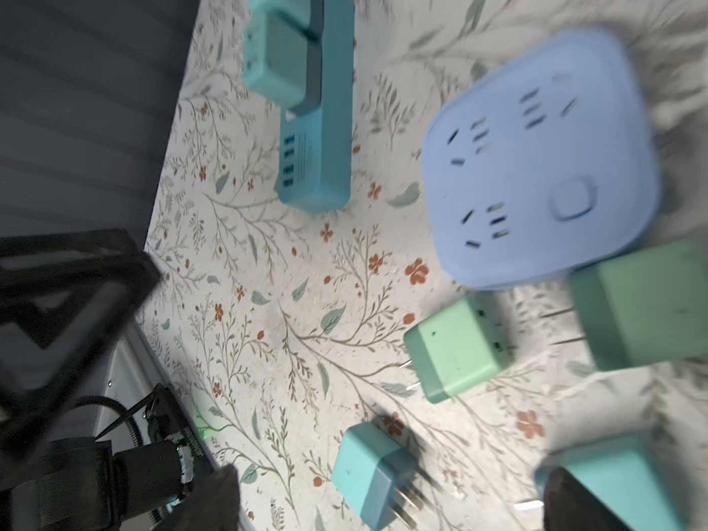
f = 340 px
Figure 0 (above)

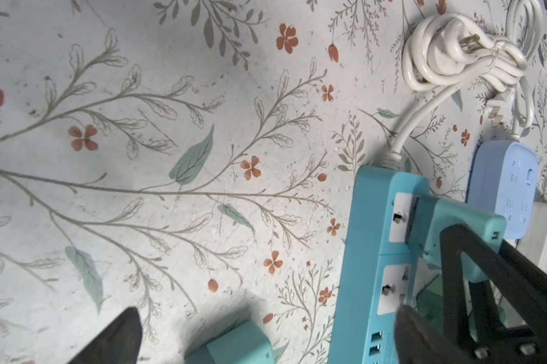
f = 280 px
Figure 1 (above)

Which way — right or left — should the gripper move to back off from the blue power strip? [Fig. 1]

left

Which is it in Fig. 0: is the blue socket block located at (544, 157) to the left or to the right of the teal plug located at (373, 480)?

right

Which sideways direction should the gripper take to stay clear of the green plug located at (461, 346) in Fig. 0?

left

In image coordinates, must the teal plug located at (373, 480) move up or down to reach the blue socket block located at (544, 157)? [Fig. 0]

up

